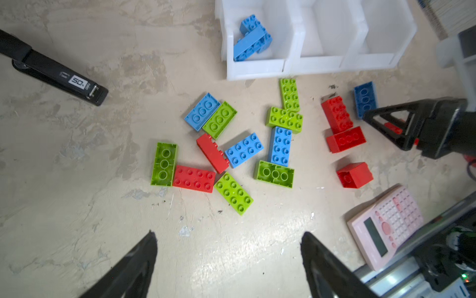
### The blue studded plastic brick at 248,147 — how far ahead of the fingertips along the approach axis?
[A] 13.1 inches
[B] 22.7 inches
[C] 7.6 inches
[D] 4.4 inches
[C]

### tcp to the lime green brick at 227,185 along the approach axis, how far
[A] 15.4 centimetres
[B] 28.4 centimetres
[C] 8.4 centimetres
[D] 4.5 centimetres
[A]

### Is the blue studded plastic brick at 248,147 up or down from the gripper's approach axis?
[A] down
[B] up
[A]

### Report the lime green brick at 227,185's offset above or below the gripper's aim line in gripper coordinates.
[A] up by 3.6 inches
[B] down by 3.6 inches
[B]

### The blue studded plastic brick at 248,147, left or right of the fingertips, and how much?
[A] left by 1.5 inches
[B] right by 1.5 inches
[B]

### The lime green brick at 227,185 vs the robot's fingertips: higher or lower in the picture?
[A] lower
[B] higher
[B]

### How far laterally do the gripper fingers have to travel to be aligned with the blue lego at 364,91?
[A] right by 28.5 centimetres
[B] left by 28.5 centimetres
[A]

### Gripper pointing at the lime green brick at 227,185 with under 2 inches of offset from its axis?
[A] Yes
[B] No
[B]

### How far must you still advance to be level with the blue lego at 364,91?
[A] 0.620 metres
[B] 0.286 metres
[B]

